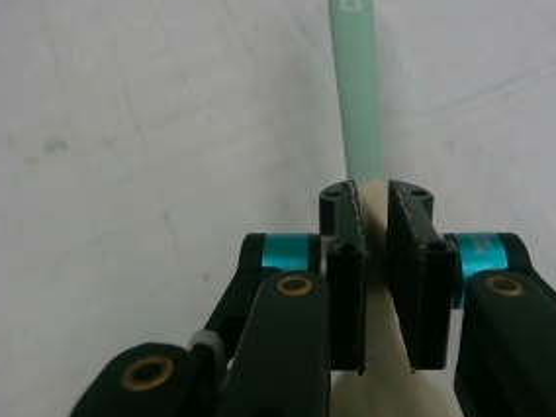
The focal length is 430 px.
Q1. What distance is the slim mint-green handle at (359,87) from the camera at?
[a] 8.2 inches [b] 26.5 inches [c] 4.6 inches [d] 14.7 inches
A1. c

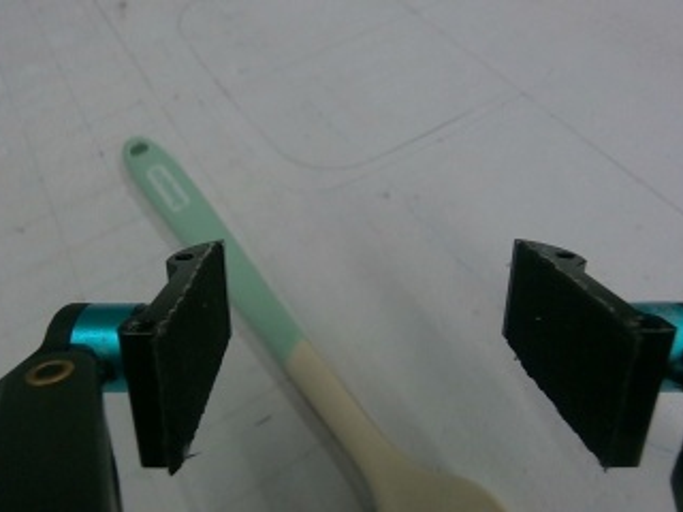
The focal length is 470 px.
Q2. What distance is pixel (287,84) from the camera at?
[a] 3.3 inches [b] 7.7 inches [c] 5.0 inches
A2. b

